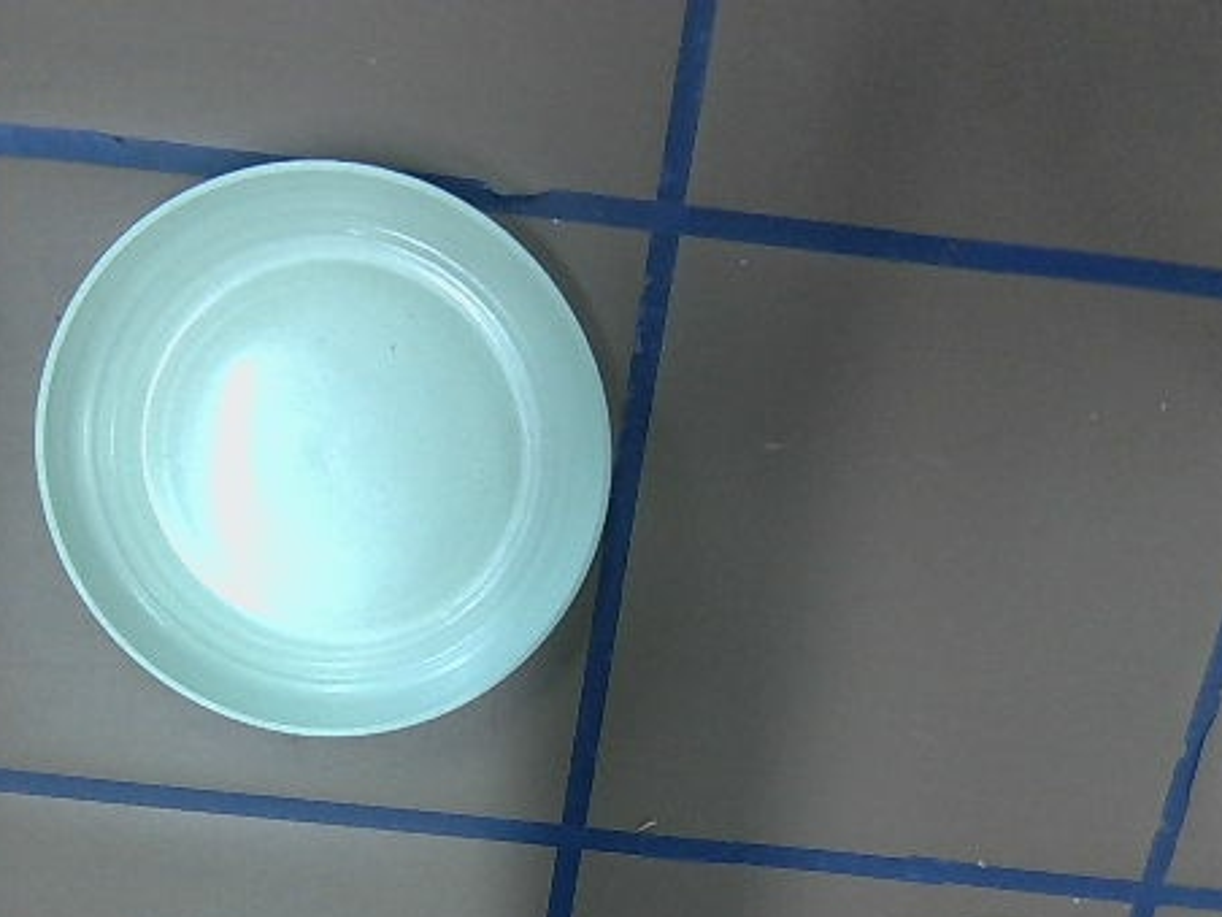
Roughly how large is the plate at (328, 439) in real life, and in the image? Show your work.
Physical span ~ 19.6 cm
Edge pixels: (36, 449), (609, 449)
Apparent span = 609 - 36 = 573 px
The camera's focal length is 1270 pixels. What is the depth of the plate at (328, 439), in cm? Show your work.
Distance from the camera = focal length * physical span / apparent span = 1270 * 19.6 / 573 = 43.4 cm
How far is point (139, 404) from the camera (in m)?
0.44
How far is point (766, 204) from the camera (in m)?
0.43
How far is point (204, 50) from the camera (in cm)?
41.5
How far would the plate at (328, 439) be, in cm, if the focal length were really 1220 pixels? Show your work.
Distance from the camera = focal length * physical span / apparent span = 1220 * 19.6 / 573 = 41.7 cm
